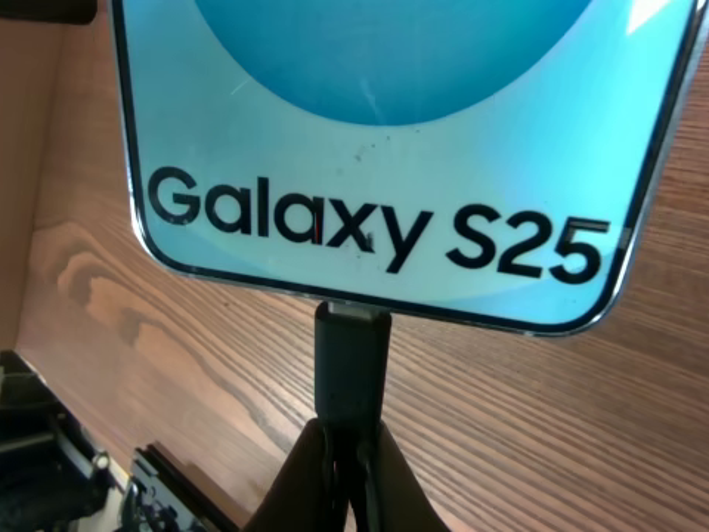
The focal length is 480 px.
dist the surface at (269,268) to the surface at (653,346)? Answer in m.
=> About 0.249 m
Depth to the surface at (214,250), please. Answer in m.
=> About 0.067 m
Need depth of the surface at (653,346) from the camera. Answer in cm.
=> About 24.8 cm
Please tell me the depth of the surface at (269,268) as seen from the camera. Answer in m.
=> About 0.067 m
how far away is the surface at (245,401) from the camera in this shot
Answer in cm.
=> About 42.3 cm
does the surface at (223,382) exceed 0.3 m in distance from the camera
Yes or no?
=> Yes
